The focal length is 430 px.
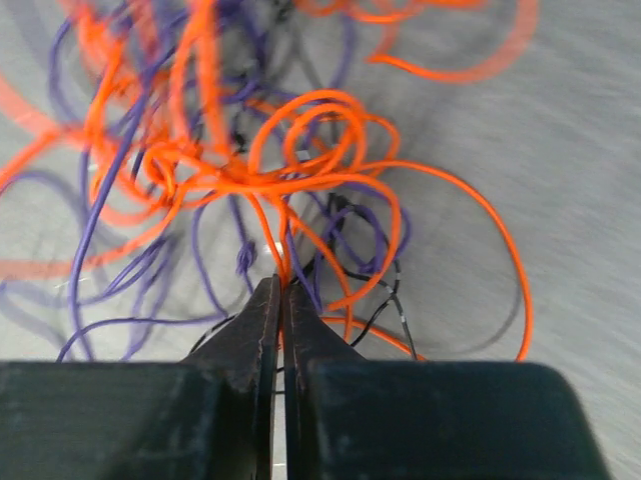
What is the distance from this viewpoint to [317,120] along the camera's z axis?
0.439 ft

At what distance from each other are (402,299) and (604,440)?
8.1 cm

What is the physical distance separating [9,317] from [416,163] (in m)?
0.20

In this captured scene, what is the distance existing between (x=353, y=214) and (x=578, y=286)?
0.235 ft

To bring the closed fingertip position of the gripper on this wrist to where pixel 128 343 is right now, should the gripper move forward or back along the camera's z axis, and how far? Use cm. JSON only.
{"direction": "forward", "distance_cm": 3.3}

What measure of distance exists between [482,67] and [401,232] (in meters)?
0.05

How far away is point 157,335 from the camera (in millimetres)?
177

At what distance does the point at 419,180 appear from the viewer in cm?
13.7

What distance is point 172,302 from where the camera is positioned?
171 mm

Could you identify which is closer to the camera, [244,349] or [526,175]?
[244,349]

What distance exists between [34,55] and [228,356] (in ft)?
0.48

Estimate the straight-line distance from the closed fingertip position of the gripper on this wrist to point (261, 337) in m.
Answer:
0.06

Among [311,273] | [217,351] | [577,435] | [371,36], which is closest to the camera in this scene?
[577,435]

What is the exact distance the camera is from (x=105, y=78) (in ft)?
0.46

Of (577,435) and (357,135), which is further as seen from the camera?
(357,135)

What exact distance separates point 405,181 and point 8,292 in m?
0.18

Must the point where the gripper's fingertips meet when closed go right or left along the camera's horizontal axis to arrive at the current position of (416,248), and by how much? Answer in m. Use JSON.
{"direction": "right", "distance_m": 0.045}

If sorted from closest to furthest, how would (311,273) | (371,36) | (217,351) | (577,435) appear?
(577,435) → (217,351) → (371,36) → (311,273)

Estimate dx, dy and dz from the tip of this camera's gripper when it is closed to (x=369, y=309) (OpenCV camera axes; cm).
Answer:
(3.0, 0.7, 0.4)

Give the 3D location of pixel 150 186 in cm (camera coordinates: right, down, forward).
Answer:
(-6.2, -2.0, 15.5)

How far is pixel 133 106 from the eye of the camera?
0.470 feet

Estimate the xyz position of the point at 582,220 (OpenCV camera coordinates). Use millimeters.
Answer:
(76, -6, 131)

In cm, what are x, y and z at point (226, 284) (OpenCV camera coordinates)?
(-3.6, 1.7, 16.3)

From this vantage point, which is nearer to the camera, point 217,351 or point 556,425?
point 556,425

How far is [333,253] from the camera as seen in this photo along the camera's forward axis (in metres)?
0.14

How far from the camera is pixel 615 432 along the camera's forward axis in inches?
5.78

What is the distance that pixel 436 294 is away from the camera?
5.76 inches
